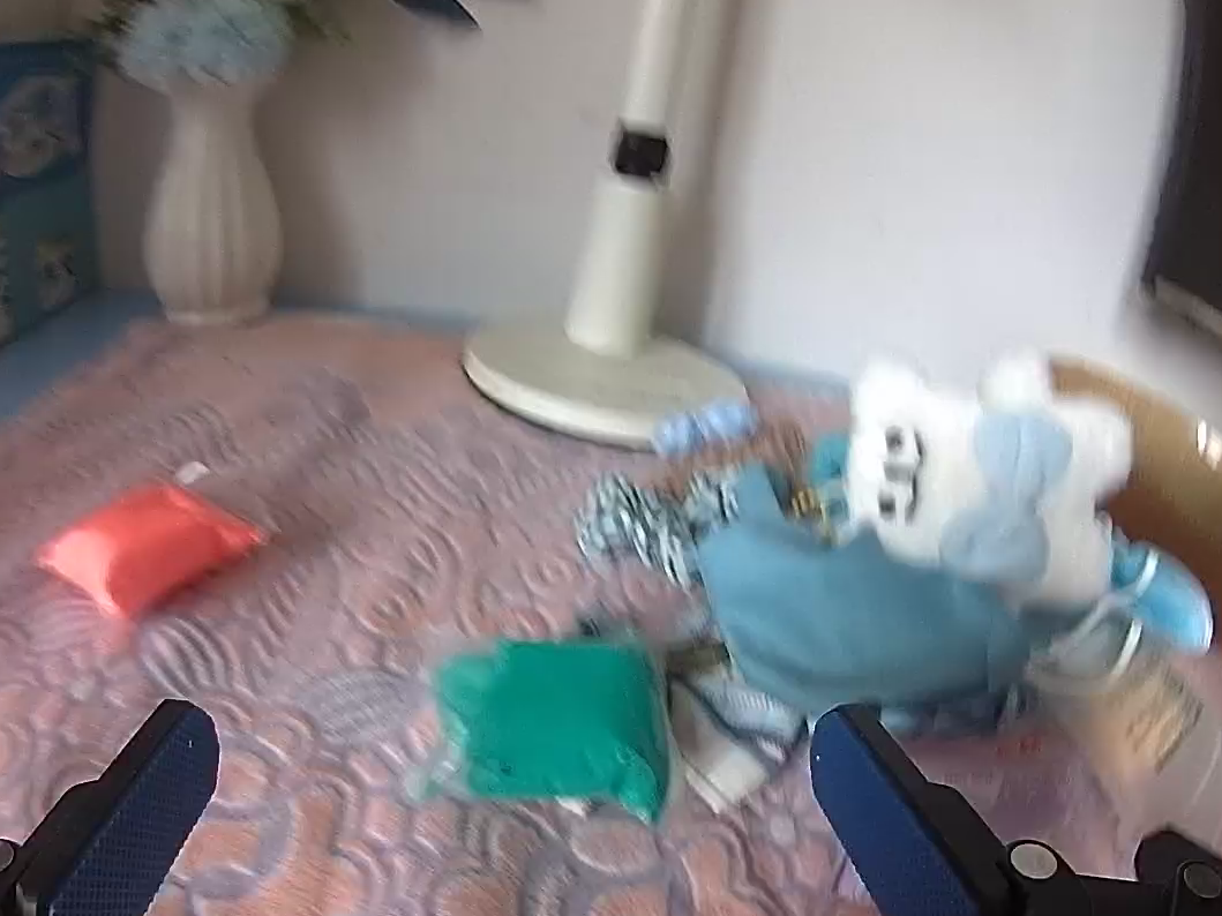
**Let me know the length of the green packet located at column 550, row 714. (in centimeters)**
5.6

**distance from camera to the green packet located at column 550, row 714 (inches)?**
6.0

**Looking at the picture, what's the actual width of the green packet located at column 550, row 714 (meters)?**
0.039

